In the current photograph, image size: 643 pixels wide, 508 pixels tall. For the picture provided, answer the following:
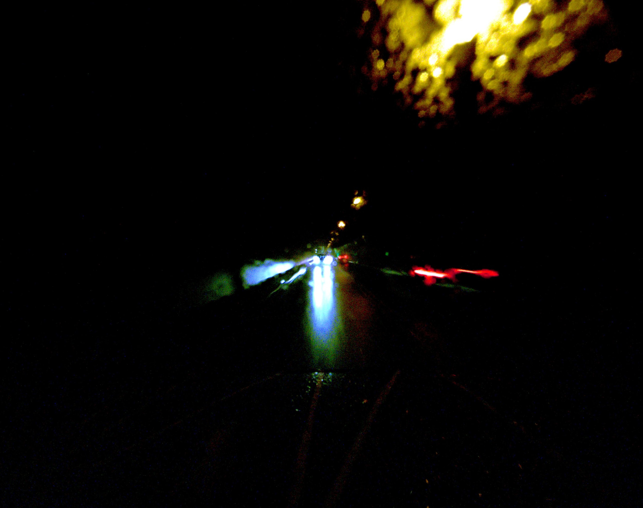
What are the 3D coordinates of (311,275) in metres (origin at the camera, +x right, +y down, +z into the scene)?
(-0.88, 1.51, 17.96)

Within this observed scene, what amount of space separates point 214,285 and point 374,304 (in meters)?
5.15

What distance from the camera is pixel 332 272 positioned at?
21308mm

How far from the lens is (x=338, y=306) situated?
24.0 ft

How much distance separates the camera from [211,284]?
6928 mm

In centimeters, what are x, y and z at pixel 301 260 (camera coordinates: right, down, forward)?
(-326, 61, 3433)

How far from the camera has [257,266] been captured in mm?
12066

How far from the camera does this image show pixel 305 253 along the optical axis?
44.7 m

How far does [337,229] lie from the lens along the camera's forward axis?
3042 cm

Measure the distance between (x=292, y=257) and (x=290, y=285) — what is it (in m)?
13.0

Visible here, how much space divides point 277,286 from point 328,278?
5385 mm

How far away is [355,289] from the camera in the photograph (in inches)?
420

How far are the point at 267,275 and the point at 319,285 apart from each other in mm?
3298

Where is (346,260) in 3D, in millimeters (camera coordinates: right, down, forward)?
(3879, 567, 36979)

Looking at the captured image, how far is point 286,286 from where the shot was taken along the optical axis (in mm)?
12452

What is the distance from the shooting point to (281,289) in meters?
10.9
